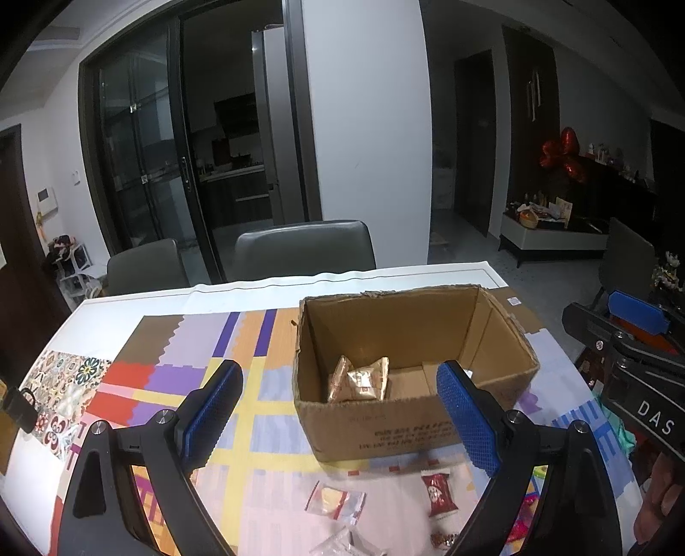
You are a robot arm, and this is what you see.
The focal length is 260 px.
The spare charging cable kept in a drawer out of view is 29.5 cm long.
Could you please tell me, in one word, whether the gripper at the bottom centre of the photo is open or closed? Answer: Open
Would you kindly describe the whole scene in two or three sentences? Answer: A cardboard box without a closed lid sits on a table covered with a patterned cloth, with a shiny packet inside it and a few small packets lying in front of it. Chairs stand on the far side of the table, and behind them are sliding glass doors leading to a kitchen. To the right, a dim room beyond holds a low cabinet with various items on it.
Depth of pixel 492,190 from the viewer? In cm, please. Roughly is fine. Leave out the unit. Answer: 221
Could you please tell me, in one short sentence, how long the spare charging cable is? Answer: The spare charging cable is 29.5 cm long.
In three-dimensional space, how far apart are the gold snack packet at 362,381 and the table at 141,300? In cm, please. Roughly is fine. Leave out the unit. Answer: 70
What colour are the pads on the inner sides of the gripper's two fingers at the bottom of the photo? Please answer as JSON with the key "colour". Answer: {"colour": "blue"}
